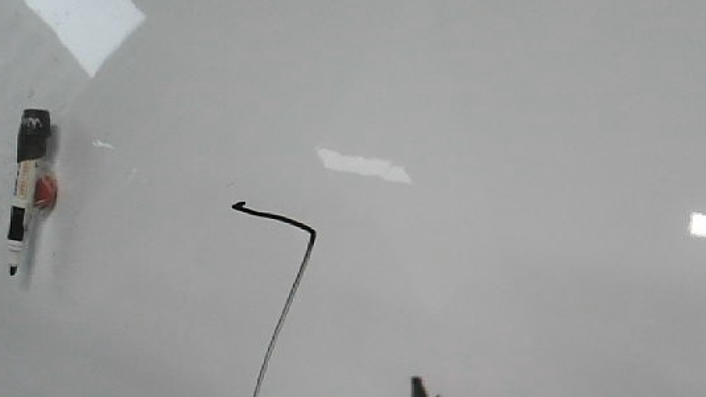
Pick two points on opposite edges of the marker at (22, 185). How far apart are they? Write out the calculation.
Physical size ≈ 12.5 cm
Endpoints: (9, 250), (39, 109)
Size in the image = √((39 - 9)² + (250 - 109)²) = 144 px
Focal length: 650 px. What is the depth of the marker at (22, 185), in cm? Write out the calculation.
Distance = focal length · physical size / size in the image = 650 · 12.5 / 144 = 56.4 cm
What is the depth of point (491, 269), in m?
0.386
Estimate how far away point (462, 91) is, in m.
0.404
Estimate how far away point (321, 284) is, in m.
0.446
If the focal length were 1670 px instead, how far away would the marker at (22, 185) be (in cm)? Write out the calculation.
Distance = focal length · physical size / size in the image = 1670 · 12.5 / 144 = 145.0 cm
